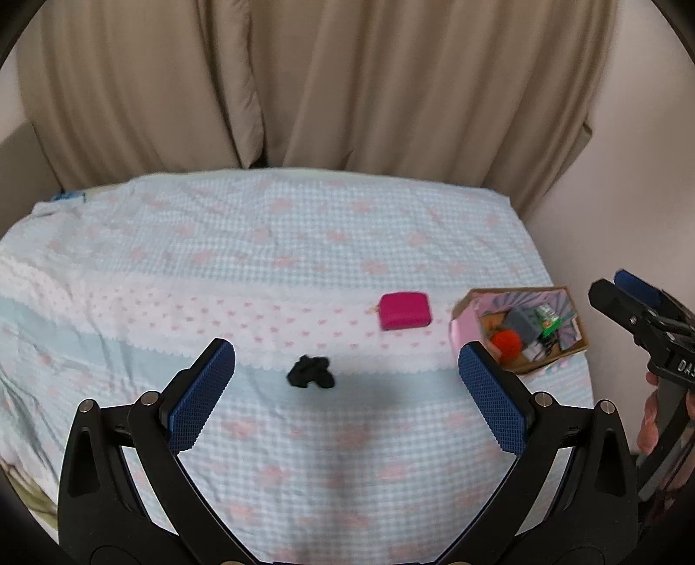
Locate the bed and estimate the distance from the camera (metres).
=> (269, 261), 0.596 m
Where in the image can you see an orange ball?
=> (506, 342)
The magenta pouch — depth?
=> 0.518 m
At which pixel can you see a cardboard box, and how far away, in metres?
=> (565, 343), 0.492 m
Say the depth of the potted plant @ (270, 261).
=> potted plant not visible
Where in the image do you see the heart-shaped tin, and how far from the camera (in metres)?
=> no heart-shaped tin in view
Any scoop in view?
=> nope
